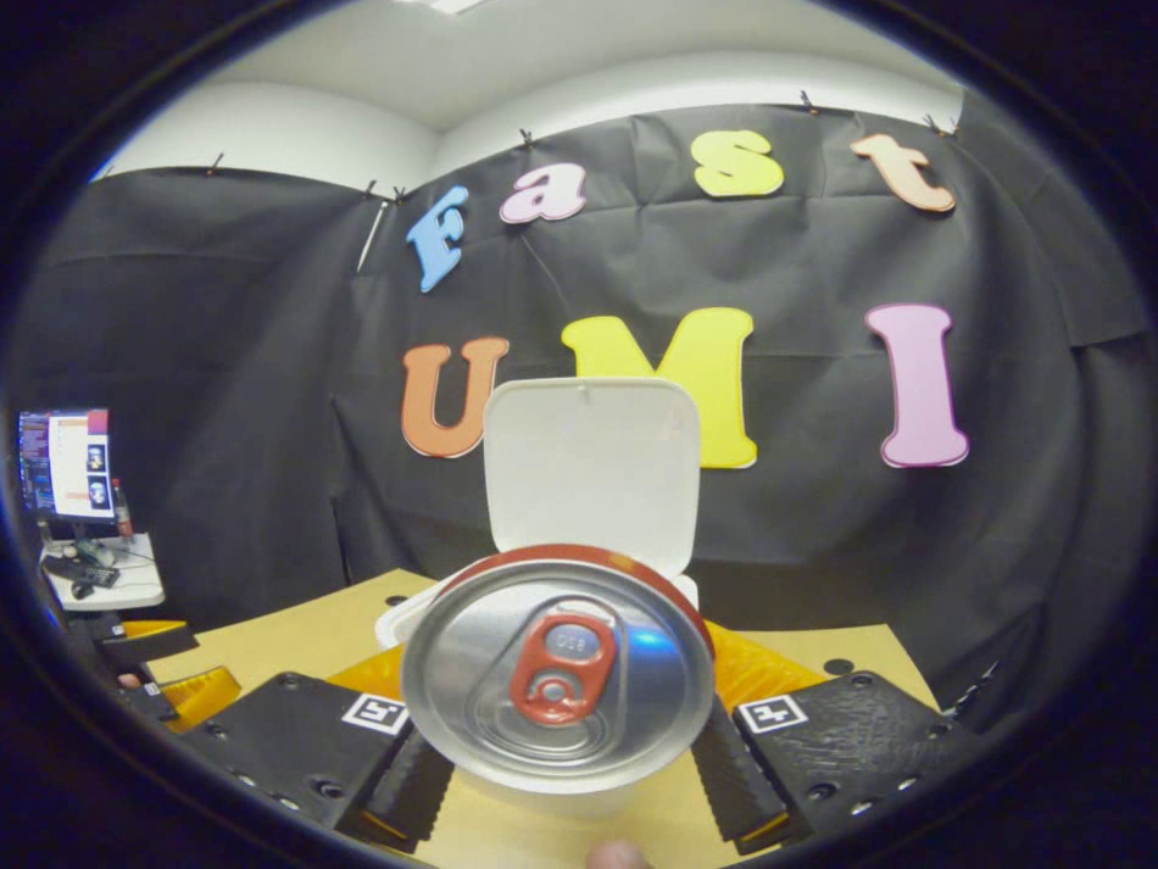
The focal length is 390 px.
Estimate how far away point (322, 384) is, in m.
0.986
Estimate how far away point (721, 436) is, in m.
0.617
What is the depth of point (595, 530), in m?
0.322
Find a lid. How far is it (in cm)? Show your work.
Location: (590, 473)
Edges: (485, 483), (699, 483)
Size in pixels = 699 - 485 = 214 px
Physical size ≈ 18.6 cm
Distance from the camera = focal length * physical size / size in pixels = 390 * 18.6 / 214 = 33.9 cm
